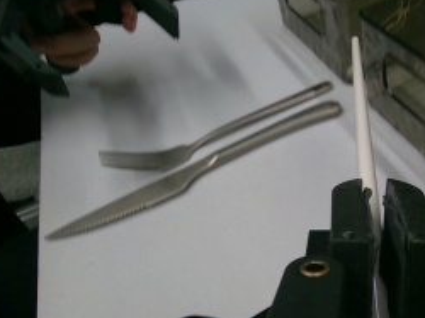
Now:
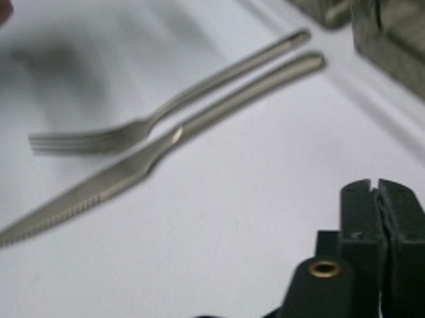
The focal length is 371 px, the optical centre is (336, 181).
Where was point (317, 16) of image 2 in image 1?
[339, 72]
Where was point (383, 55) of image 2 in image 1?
[389, 109]
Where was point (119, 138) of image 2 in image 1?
[166, 159]
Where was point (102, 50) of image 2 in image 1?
[160, 85]
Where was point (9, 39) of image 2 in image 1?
[89, 71]
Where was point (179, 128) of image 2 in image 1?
[215, 155]
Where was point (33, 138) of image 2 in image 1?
[101, 153]
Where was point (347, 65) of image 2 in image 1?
[359, 114]
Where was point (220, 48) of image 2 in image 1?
[255, 91]
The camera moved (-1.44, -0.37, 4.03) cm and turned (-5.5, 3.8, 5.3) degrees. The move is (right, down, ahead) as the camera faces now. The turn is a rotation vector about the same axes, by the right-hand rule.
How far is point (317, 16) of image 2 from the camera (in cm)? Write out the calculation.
Match in image 1: (339, 72)
Lens distortion: small
Corrected for the turn = (339, 72) rotated by (5.5, -3.8, -5.3) degrees = (302, 33)
Disparity in y = 33 - 16 = 17 px
Pixels from centre = 33 - 181 = -148 px
Depth = (focal length * move down - pixels from centre * move ahead) / disparity = (371 * (-0.37) - (-148) * 4.03) / 17 = (-137.27 - (-596.44)) / 17 = 459.17 / 17 = 27.0 cm
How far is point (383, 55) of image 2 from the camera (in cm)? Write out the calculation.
Match in image 1: (389, 109)
Lens distortion: small
Corrected for the turn = (389, 109) rotated by (5.5, -3.8, -5.3) degrees = (356, 68)
Disparity in x = 356 - 383 = -27 px
Pixels from centre = 356 - 336 = 20 px
Depth = (focal length * move right - pixels from centre * move ahead) / disparity = (371 * (-1.44) - 20 * 4.03) / (-27) = (-534.24 - 80.6) / (-27) = -614.84 / (-27) = 22.8 cm
